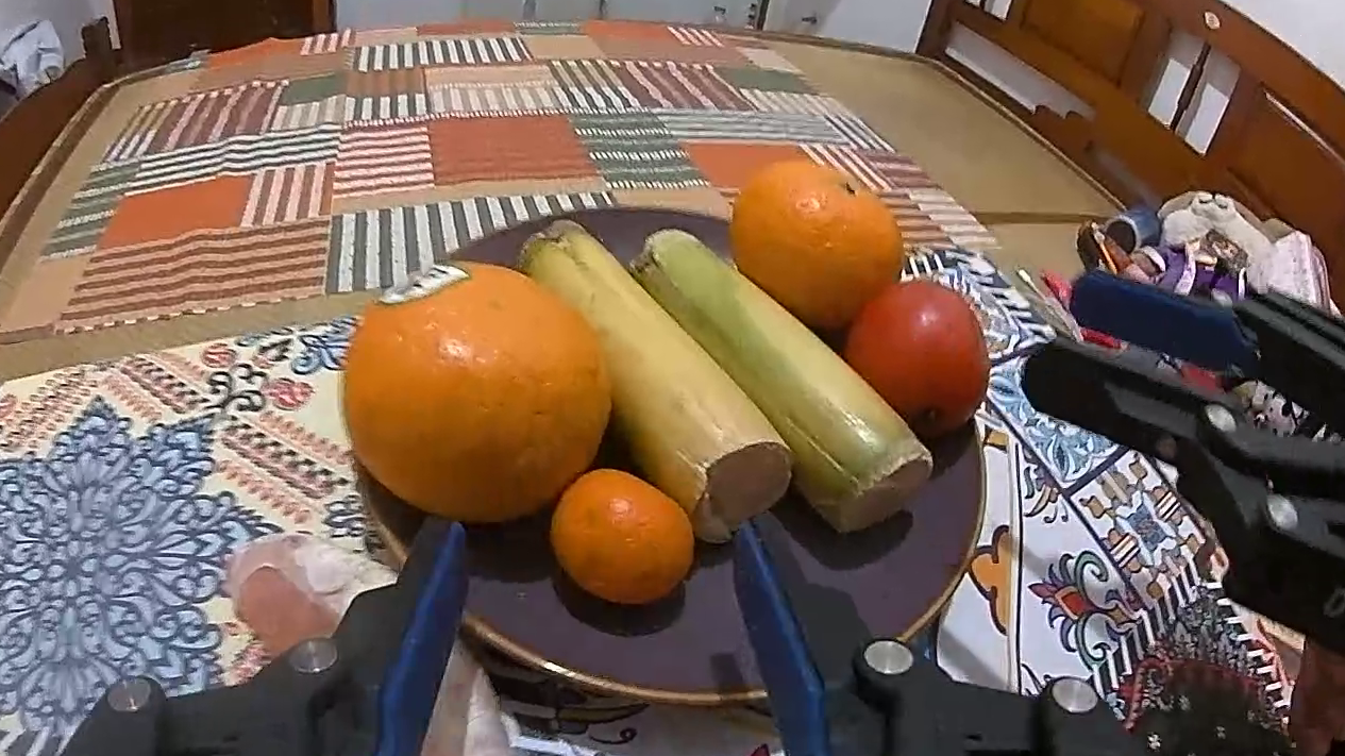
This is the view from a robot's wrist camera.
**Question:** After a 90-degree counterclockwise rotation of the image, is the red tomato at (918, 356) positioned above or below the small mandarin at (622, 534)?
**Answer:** above

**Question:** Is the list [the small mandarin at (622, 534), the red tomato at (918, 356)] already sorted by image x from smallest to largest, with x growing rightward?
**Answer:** yes

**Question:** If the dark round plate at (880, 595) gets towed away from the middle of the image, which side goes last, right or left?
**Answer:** left

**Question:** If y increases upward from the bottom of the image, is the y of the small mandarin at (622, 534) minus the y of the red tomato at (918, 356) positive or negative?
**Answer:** negative

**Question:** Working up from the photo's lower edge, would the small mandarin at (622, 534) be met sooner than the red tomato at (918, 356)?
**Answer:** yes

